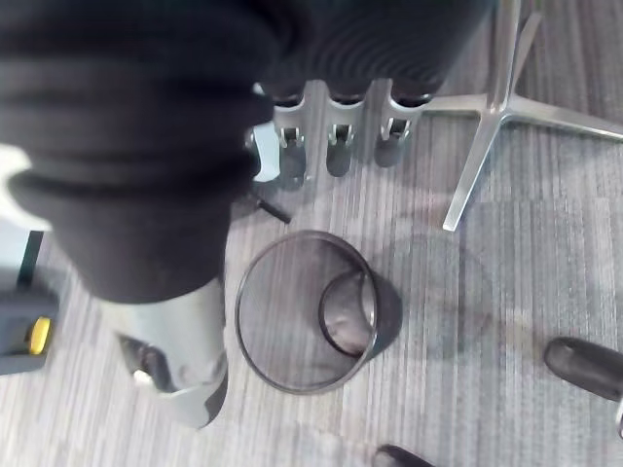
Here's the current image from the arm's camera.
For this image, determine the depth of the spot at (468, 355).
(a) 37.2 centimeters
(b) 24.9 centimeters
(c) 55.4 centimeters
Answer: (c)
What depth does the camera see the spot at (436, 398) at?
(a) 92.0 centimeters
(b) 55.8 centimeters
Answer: (b)
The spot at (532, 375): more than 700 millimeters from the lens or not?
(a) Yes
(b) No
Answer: (b)
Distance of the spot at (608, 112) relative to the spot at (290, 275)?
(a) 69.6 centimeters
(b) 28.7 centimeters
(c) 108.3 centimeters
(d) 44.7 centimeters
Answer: (a)
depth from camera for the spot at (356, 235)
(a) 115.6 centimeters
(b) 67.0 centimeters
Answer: (b)
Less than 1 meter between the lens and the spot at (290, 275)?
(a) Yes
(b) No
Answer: (a)
